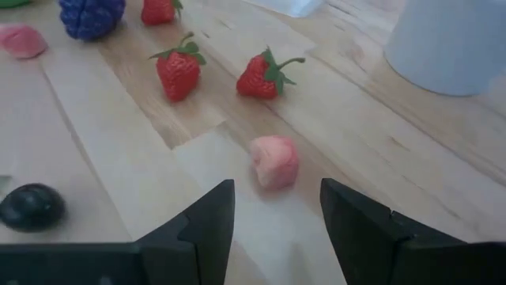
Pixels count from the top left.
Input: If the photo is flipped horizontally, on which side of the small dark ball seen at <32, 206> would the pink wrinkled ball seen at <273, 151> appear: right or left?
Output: Left
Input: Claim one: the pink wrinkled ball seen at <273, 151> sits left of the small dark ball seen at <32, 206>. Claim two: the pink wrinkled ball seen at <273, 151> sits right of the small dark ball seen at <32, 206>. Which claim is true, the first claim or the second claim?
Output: The second claim
